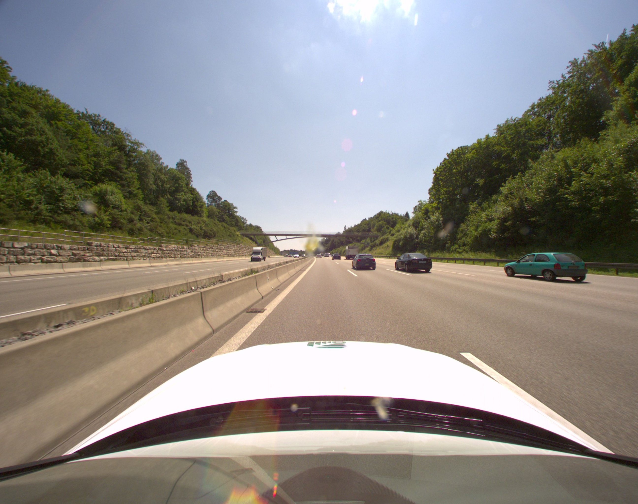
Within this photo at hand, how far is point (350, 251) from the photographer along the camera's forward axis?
54.1 metres

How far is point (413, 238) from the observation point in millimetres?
59682

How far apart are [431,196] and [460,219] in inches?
684

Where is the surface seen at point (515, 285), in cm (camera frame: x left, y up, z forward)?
(-824, -147, 1022)

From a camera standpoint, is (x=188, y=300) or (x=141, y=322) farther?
(x=188, y=300)

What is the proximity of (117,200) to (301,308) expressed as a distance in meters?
46.9

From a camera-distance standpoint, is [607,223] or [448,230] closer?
[607,223]

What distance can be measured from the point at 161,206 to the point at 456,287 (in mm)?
59564

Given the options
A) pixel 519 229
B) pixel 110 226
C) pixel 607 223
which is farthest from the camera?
pixel 110 226

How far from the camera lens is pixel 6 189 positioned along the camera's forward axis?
26.0 metres

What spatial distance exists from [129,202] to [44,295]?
4390 centimetres

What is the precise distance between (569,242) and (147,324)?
32138 mm

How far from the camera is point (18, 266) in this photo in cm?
1804

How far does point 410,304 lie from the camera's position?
22.6 ft

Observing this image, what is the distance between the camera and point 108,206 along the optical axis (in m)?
37.0

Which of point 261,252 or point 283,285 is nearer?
point 283,285

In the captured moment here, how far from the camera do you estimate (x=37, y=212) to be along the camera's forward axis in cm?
2722

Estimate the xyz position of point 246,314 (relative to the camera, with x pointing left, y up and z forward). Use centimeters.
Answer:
(192, -157, 591)

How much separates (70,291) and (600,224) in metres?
35.7

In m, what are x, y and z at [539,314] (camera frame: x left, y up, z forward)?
(-5.03, -1.47, 5.55)

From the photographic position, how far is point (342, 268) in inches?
906

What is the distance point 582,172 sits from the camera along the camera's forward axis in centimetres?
2000

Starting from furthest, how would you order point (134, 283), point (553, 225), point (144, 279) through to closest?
point (553, 225)
point (144, 279)
point (134, 283)
